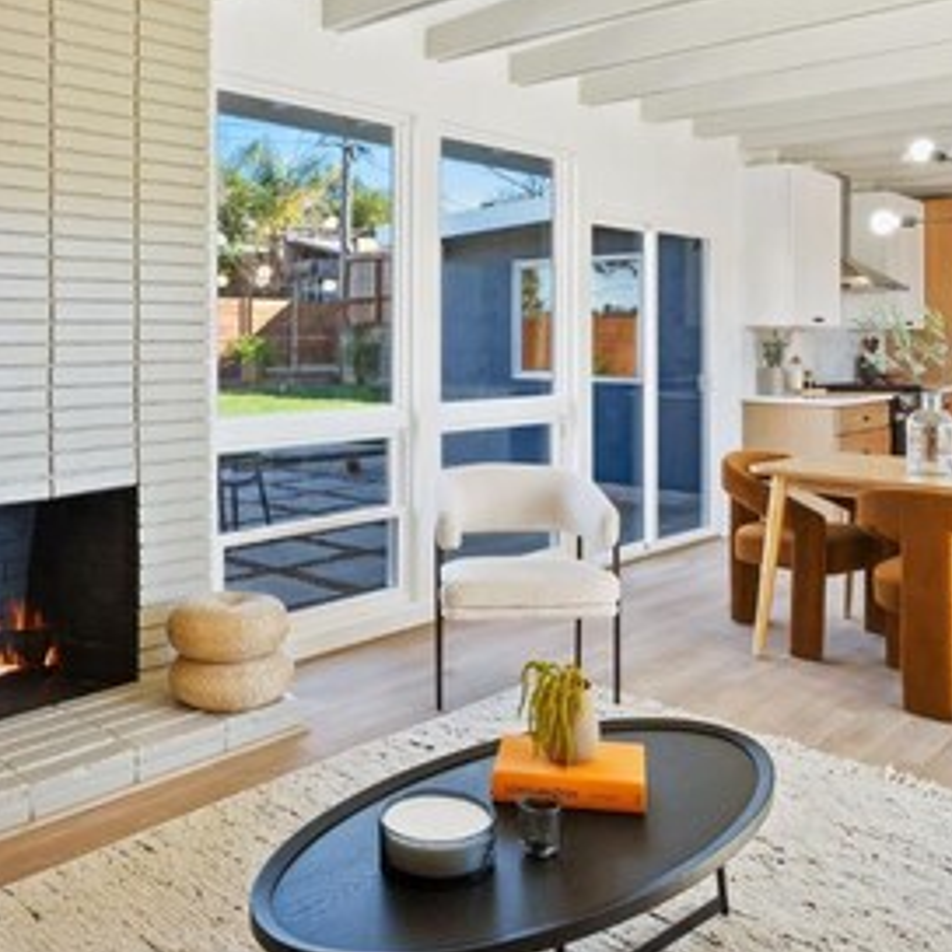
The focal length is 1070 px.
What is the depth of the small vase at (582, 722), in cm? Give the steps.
Edges: (589, 688), (582, 762)
True span ≈ 14.4 cm
Span in the image = √((589 − 582)² + (762 − 688)²) = 74 px
Distance = focal length × true span / span in the image = 1070 × 14.4 / 74 = 208.2 cm
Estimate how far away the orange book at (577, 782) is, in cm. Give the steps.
Edges: (492, 767), (648, 779)
True span ≈ 29.7 cm
Span in the image = √((648 − 492)² + (779 − 767)²) = 156 px
Distance = focal length × true span / span in the image = 1070 × 29.7 / 156 = 203.7 cm
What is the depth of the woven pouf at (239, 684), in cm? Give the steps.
Edges: (168, 684), (292, 679)
True span ≈ 39.7 cm
Span in the image = √((292 − 168)² + (684 − 679)²) = 124 px
Distance = focal length × true span / span in the image = 1070 × 39.7 / 124 = 342.6 cm
